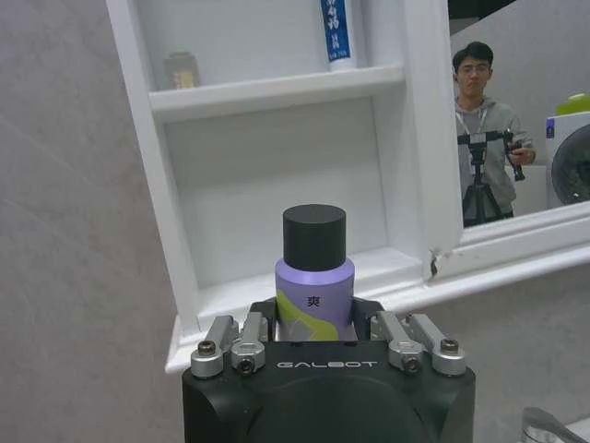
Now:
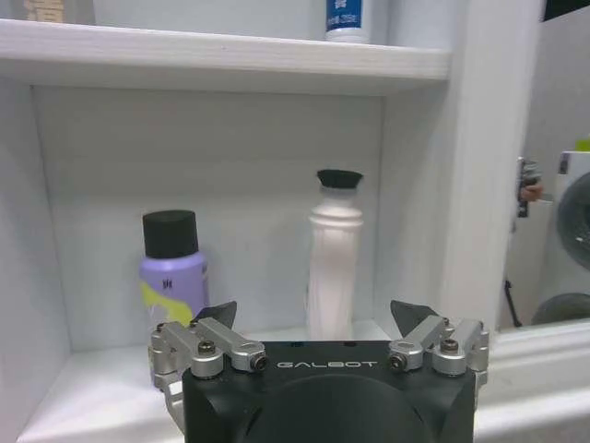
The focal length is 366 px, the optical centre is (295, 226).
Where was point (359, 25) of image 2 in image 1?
[348, 55]
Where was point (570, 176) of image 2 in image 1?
[557, 139]
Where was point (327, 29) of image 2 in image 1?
[330, 61]
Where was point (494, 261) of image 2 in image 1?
[451, 179]
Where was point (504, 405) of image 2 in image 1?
[478, 272]
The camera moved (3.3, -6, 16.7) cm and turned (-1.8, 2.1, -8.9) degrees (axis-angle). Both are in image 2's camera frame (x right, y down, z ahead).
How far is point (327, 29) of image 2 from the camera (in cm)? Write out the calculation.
Same point in image 1: (330, 61)
Lens distortion: small
With the camera's turn undone = (330, 61) rotated by (1.8, -2.1, 8.9) degrees = (343, 54)
Parallax in y = 54 - 29 = 25 px
Pixels from centre = 54 - 226 = -172 px
Depth = (focal length · move down - pixels from centre · move ahead) / parallax = (366 · (-6) - (-172) · 16.7) / 25 = (-2196 - (-2872.4)) / 25 = 676.4 / 25 = 27.1 cm
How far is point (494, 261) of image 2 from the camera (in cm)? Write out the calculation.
Same point in image 1: (451, 179)
Lens distortion: small
With the camera's turn undone = (451, 179) rotated by (1.8, -2.1, 8.9) degrees = (442, 192)
Parallax in y = 192 - 261 = -69 px
Pixels from centre = 192 - 226 = -34 px
Depth = (focal length · move down - pixels from centre · move ahead) / parallax = (366 · (-6) - (-34) · 16.7) / (-69) = (-2196 - (-567.8)) / (-69) = -1628.2 / (-69) = 23.6 cm
